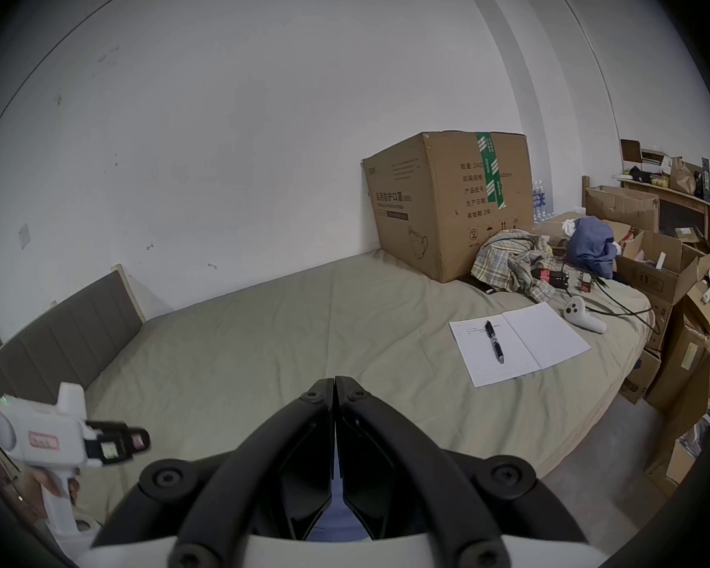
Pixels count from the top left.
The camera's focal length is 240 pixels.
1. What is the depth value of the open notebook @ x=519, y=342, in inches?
Around 17.3 inches.
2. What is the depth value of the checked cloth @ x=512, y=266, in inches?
Around 24.5 inches.
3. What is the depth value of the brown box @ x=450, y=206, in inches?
Around 27.4 inches.
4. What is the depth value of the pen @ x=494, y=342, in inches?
Around 18.1 inches.
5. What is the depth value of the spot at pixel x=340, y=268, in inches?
Around 44.4 inches.
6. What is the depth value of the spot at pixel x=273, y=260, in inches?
Around 47.2 inches.
